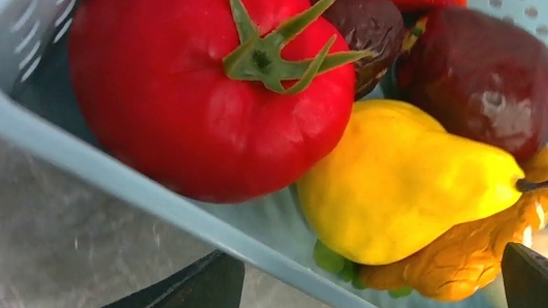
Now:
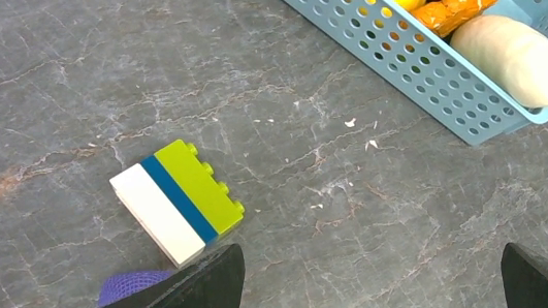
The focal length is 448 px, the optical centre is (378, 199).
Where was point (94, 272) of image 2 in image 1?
out of view
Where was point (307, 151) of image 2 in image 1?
out of view
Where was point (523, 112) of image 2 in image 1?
out of view
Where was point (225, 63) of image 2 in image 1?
out of view
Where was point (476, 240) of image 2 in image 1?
out of view
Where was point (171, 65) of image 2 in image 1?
out of view
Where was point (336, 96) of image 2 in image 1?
out of view
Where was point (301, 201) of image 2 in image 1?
out of view
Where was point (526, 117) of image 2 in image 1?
out of view
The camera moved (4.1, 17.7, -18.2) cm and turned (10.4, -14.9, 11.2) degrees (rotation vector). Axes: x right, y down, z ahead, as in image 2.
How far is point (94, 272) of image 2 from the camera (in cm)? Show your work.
Same point in image 1: out of view, so can't triangulate
Estimated depth ≈ 27.0 cm
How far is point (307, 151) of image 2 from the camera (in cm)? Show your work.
Same point in image 1: out of view, so can't triangulate
Estimated depth ≈ 34.7 cm
